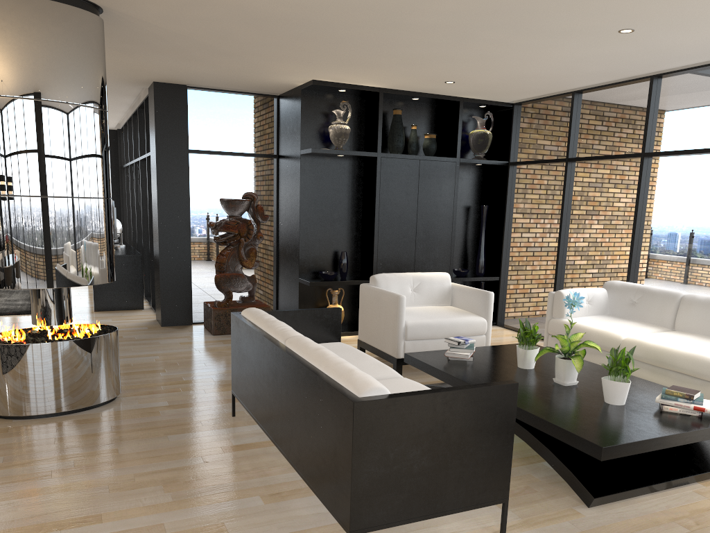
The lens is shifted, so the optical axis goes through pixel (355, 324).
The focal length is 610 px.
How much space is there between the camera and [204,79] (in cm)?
649

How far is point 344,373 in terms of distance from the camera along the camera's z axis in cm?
264

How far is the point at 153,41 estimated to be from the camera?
16.2 feet

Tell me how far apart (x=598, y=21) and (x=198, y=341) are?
466 centimetres

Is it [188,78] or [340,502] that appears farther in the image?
[188,78]

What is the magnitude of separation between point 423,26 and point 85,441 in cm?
359

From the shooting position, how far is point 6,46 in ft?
12.1

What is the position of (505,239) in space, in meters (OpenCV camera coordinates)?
(1.89, -1.07, 7.69)

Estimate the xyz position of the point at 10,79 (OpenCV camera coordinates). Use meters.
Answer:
(-2.09, -1.49, 3.72)

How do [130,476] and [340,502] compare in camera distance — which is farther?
[130,476]

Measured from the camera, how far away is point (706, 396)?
434 centimetres

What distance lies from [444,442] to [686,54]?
4.13m

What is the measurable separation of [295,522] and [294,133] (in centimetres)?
506

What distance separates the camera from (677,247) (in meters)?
5.54

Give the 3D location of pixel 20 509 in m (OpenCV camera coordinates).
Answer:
(-1.63, 0.89, 2.98)

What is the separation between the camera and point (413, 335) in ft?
17.4

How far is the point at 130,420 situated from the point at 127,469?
2.62ft

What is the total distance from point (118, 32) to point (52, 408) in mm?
2886

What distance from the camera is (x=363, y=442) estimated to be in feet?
8.01

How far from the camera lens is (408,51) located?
5.03 m

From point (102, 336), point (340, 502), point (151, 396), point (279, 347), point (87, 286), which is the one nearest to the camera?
point (340, 502)

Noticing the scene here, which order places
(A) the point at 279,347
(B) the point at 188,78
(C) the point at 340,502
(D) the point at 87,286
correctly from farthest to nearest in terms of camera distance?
(D) the point at 87,286 > (B) the point at 188,78 > (A) the point at 279,347 > (C) the point at 340,502

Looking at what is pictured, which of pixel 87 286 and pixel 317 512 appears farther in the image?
pixel 87 286
